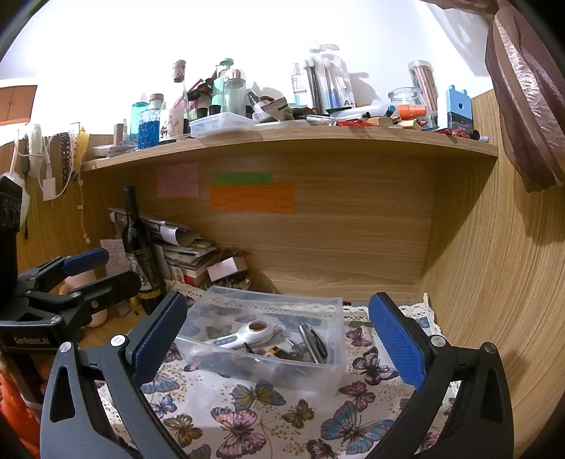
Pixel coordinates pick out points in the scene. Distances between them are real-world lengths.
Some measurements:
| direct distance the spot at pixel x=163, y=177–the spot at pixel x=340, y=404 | 63.8 centimeters. |
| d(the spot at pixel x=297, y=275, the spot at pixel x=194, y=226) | 29.4 centimeters. |
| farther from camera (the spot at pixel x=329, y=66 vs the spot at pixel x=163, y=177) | The spot at pixel x=163, y=177. |
